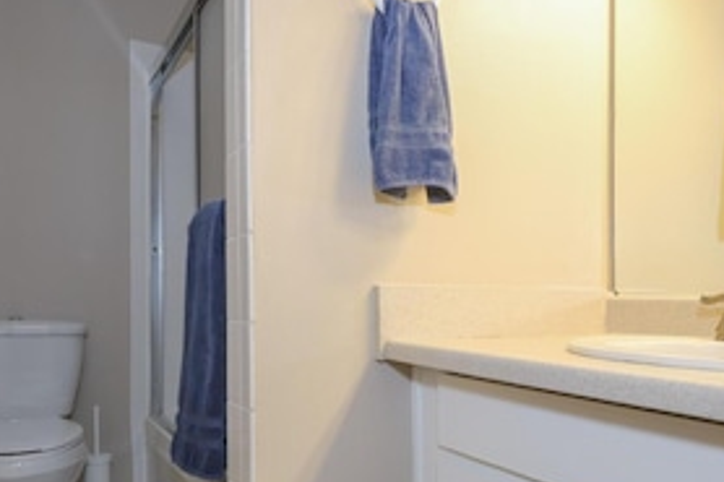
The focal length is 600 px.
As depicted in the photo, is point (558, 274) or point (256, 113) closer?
point (256, 113)

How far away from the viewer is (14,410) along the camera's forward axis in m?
2.07

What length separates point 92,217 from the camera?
2498mm

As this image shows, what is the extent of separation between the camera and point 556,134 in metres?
1.36

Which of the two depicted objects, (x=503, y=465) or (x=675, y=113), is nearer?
(x=503, y=465)

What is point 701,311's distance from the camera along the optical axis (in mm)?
1220

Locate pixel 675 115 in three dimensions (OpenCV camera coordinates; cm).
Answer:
(69, -26, 135)

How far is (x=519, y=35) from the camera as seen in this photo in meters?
1.34

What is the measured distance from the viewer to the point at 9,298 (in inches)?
91.5

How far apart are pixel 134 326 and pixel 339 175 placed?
1.71 m

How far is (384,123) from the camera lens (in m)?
1.10

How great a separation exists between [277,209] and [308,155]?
0.38ft

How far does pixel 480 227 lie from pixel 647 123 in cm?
49

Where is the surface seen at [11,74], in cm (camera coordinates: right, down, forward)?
(-133, -60, 243)

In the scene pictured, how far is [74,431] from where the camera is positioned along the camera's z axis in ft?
6.07

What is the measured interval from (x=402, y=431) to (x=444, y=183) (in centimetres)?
47

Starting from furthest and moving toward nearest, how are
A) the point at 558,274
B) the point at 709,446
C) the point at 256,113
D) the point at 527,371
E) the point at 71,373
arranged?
the point at 71,373 → the point at 558,274 → the point at 256,113 → the point at 527,371 → the point at 709,446

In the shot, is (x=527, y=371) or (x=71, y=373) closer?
(x=527, y=371)

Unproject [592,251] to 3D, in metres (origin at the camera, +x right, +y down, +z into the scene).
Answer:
(0.54, 0.04, 1.39)

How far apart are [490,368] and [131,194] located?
6.79ft

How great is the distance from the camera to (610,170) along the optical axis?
142cm

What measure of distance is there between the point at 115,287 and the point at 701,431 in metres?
2.31

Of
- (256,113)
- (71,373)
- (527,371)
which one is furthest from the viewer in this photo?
(71,373)
